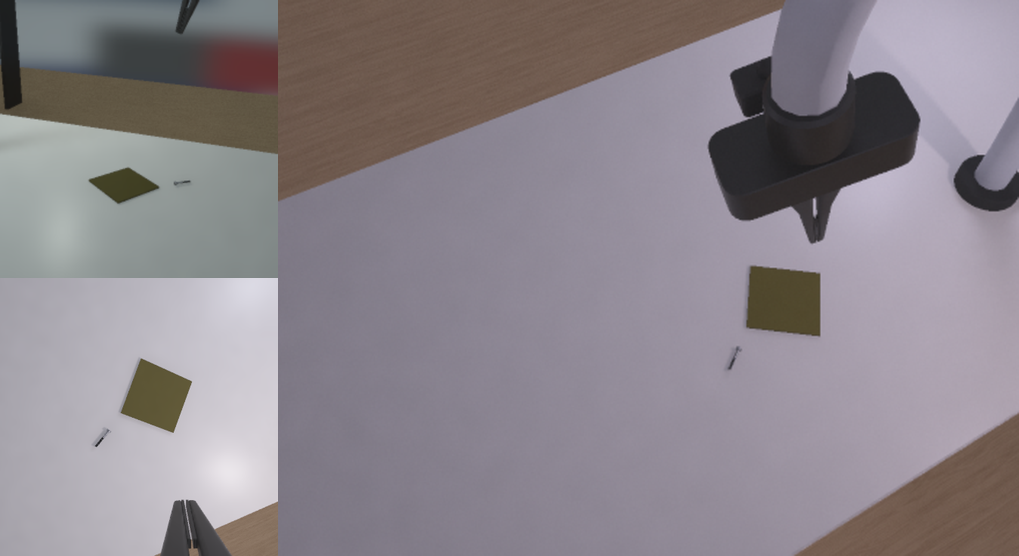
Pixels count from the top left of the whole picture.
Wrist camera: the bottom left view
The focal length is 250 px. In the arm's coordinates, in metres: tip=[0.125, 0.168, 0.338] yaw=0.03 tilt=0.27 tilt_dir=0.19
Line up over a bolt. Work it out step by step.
Bolt: pixel (103, 437)
Going straight down, the gripper lands at: (129, 446)
Offset right in the image ≈ -0.042 m
Offset up in the image ≈ 0.016 m
Image right, in the arm's axes = (cos(yaw), sin(yaw)) = (cos(0.03), sin(0.03)) = (1.000, 0.030)
Image up, in the arm's axes = (-sin(yaw), cos(yaw)) = (-0.030, 1.000)
Move = offset right * image right + offset up * image up = -0.042 * (1.000, 0.030) + 0.016 * (-0.030, 1.000) = (-0.042, 0.015) m
New position = tip + move = (0.125, 0.168) + (-0.042, 0.015) = (0.083, 0.183) m
Length of the move = sqrt((-0.042)^2 + 0.015^2) = 0.045 m
Lined up before moving (within 0.02 m)? 0.045 >= 0.02, so no
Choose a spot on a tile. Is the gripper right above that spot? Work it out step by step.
Tile: pixel (156, 396)
Going straight down, the gripper lands at: (129, 446)
Offset right in the image ≈ 0.044 m
Offset up in the image ≈ 0.081 m
Image right, in the arm's axes = (cos(yaw), sin(yaw)) = (cos(0.03), sin(0.03)) = (1.000, 0.030)
Image up, in the arm's axes = (-sin(yaw), cos(yaw)) = (-0.030, 1.000)
Move = offset right * image right + offset up * image up = 0.044 * (1.000, 0.030) + 0.081 * (-0.030, 1.000) = (0.042, 0.082) m
New position = tip + move = (0.125, 0.168) + (0.042, 0.082) = (0.167, 0.250) m
Length of the move = sqrt(0.042^2 + 0.082^2) = 0.092 m
Lined up (within 0.02 m)? 0.092 >= 0.02, so no
